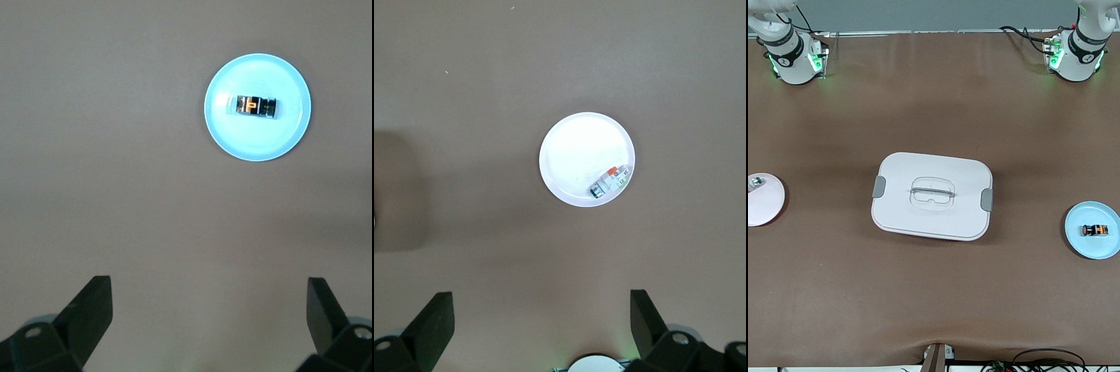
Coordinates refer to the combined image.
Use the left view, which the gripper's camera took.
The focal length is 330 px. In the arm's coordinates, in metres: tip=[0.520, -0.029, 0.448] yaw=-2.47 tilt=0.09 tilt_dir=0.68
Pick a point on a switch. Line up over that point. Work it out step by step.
Switch: at (251, 104)
Going straight down, the gripper lands at: (248, 181)
Gap right in the image ~ 0.009 m
Gap up in the image ~ 0.135 m
Image right, in the arm's axes = (cos(yaw), sin(yaw)) = (cos(-2.47), sin(-2.47)) = (-0.783, -0.622)
Image up, in the arm's axes = (-sin(yaw), cos(yaw)) = (0.622, -0.783)
Move = gap right * image right + gap up * image up = 0.009 * (-0.783, -0.622) + 0.135 * (0.622, -0.783) = (0.077, -0.111) m
Goal = tip + move = (0.520, -0.029) + (0.077, -0.111) = (0.597, -0.140) m
Length of the move = sqrt(0.077**2 + (-0.111)**2) = 0.135 m
Lined up to begin with (within 0.02 m)? 0.135 >= 0.02, so no
